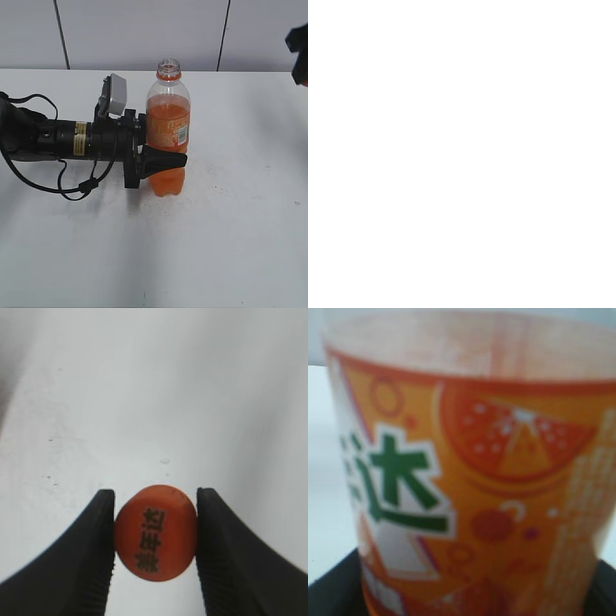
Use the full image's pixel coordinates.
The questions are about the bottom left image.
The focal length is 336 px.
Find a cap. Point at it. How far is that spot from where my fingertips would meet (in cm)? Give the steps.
Where the fingertips would meet: at (156, 516), depth ≈ 12.1 cm
Cap: at (155, 531), depth ≈ 10.9 cm
Forward = object depth - fingertip depth = 10.9 - 12.1 = -1.2 cm
Right of the fingertips ≈ 0.0 cm
Down from the fingertips ≈ 0.3 cm
Distance = sqrt(forward^2 + right^2 + down^2) = sqrt((-1.2)^2 + 0.0^2 + 0.3^2) = 1.2 cm
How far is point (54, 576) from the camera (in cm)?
7.0
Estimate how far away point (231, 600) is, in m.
0.072
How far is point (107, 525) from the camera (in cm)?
9.9
